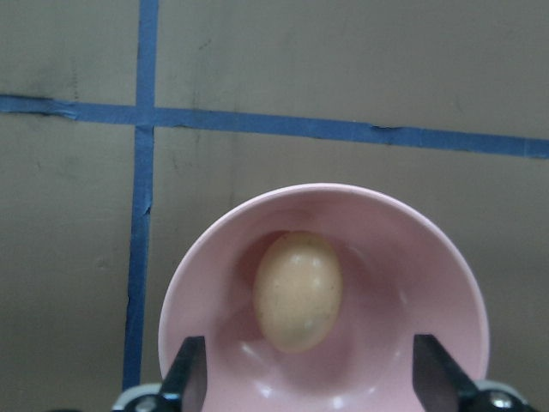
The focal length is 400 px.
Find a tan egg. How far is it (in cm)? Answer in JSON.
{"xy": [298, 285], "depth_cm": 18.1}
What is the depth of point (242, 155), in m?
0.213
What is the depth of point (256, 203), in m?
0.159
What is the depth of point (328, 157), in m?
0.212
